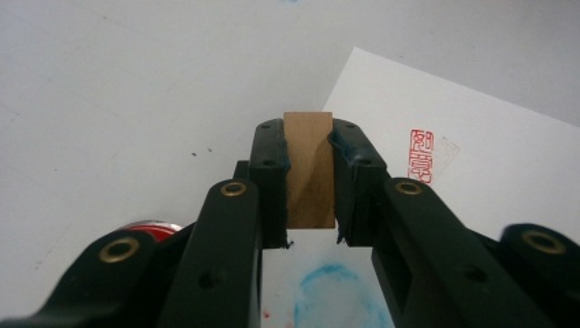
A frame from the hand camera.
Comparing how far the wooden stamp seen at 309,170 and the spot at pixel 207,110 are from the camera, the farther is the spot at pixel 207,110.
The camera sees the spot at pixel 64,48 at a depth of 212mm.
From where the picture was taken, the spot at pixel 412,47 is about 195mm away.
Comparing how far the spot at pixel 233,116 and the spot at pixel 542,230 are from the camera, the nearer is the spot at pixel 542,230.
